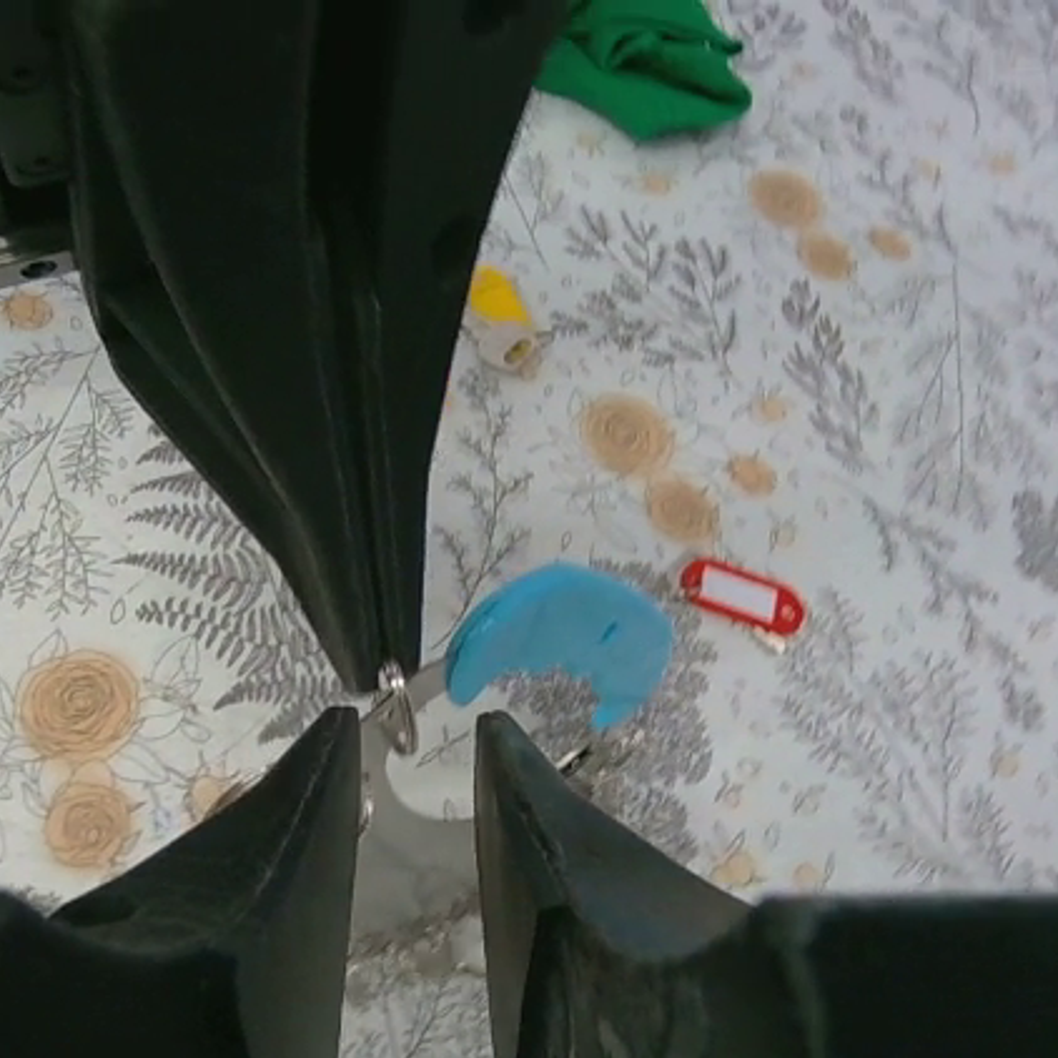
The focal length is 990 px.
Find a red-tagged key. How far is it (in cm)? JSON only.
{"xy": [720, 587], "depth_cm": 37.3}
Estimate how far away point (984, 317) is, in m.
0.465
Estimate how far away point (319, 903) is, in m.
0.089
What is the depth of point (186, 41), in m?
0.088
